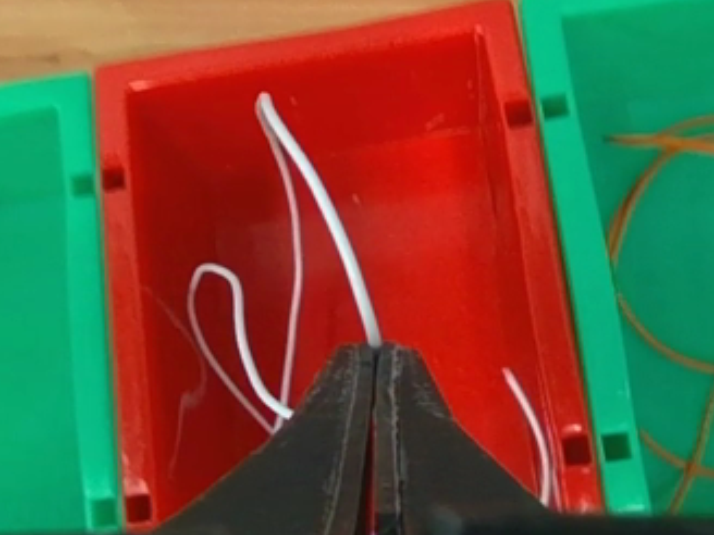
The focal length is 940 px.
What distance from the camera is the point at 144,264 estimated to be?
0.26m

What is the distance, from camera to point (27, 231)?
34.4 cm

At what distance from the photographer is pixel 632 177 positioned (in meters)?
0.32

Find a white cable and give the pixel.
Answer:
[294,216]

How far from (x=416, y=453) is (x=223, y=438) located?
0.21 metres

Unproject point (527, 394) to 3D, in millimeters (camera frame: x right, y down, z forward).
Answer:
(49, 36, 266)

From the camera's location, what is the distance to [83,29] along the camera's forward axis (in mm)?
360

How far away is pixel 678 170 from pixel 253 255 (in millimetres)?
149

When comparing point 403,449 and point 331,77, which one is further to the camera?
point 331,77

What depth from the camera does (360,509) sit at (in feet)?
0.29

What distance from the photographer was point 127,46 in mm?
356

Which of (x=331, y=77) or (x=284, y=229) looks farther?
(x=284, y=229)

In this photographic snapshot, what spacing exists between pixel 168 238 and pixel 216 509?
200mm

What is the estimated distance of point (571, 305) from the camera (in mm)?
240

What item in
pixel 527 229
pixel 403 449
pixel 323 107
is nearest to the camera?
pixel 403 449

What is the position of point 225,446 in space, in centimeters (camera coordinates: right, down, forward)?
(-4.2, 5.7, 30.0)

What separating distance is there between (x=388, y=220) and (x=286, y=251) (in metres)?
0.04

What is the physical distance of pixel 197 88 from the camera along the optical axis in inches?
10.43
